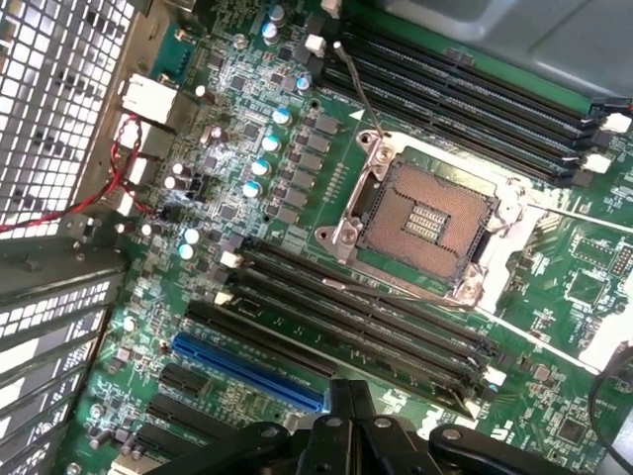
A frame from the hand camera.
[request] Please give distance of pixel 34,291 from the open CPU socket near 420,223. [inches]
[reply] Roughly 7.2 in.
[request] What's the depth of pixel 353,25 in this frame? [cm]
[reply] Roughly 20.0 cm.
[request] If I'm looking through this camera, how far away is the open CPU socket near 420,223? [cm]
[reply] Roughly 21.0 cm.
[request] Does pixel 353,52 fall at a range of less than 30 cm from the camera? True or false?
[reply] True.
